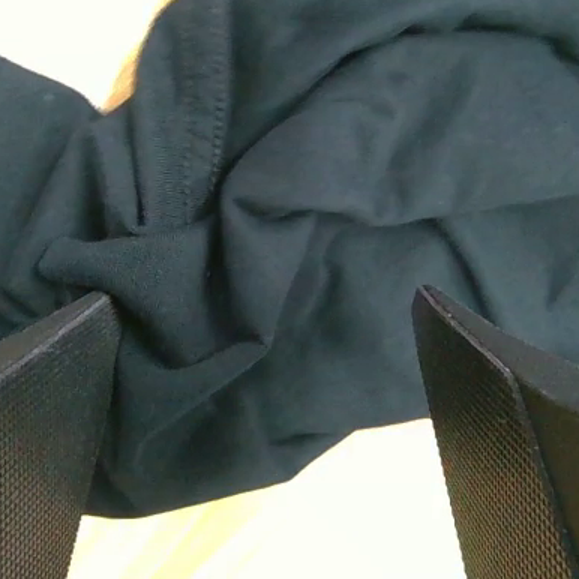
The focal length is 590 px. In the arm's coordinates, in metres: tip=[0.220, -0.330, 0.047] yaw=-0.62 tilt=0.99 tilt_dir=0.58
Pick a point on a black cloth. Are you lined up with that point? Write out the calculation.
Black cloth: pixel (471, 77)
Going straight down, the gripper lands at: (225, 283)
Gap right in the picture ≈ 0.092 m
Gap up in the picture ≈ 0.069 m
Picture right, in the arm's axes = (cos(yaw), sin(yaw)) = (cos(-0.62), sin(-0.62)) = (0.814, -0.581)
Picture up, in the arm's axes = (-sin(yaw), cos(yaw)) = (0.581, 0.814)
Move = gap right · picture right + gap up · picture up = 0.092 · (0.814, -0.581) + 0.069 · (0.581, 0.814) = (0.115, 0.003) m
New position = tip + move = (0.220, -0.330) + (0.115, 0.003) = (0.335, -0.327) m
Length of the move = √(0.115² + 0.003²) = 0.115 m
Lined up (within 0.02 m)? 0.115 ≥ 0.02, so no
